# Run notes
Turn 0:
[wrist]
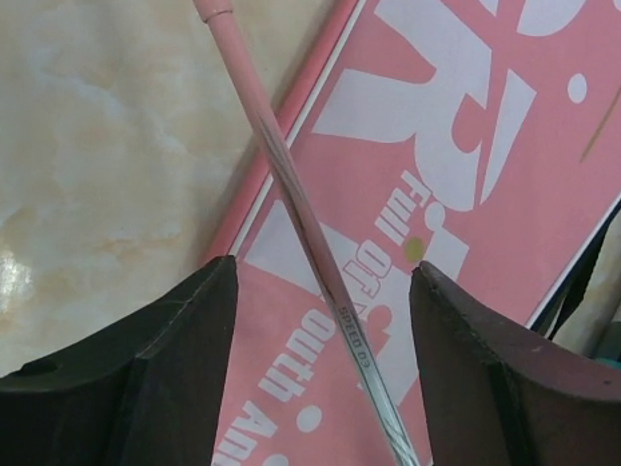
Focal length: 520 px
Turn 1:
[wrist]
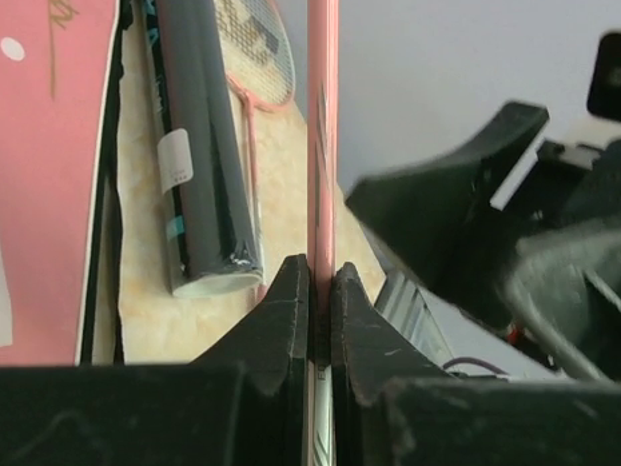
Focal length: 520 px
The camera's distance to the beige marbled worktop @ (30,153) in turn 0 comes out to 17.6 centimeters.
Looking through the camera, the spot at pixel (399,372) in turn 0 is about 23.9 centimeters away.
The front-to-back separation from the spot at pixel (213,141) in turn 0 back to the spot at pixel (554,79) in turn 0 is 6.2 centimeters.
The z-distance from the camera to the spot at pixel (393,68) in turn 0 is 22.0 centimeters.
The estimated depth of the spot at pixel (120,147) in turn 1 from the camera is 40.2 centimeters.
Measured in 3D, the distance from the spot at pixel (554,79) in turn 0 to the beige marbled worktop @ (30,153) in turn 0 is 24.6 centimeters.
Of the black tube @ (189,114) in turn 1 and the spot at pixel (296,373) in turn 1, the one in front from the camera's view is the spot at pixel (296,373) in turn 1.
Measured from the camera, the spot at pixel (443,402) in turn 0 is 11.0 centimeters away.
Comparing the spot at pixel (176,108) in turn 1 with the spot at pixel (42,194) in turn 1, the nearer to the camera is the spot at pixel (42,194) in turn 1.
